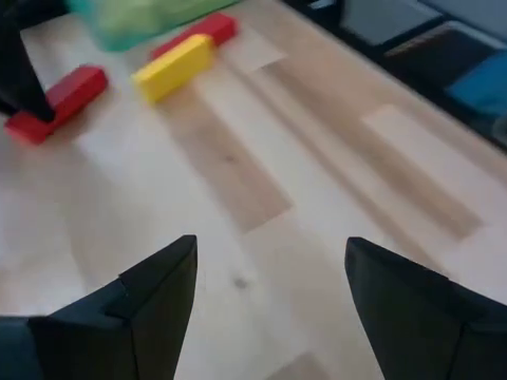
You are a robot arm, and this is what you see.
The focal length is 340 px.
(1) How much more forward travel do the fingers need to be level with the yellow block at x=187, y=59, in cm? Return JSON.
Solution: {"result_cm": 22.3}
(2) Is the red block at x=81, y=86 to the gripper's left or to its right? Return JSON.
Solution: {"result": "left"}
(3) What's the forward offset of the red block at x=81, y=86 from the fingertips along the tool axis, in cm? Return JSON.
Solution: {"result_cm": 20.3}
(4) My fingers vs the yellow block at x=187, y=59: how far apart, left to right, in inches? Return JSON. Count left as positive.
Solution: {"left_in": 2.3}
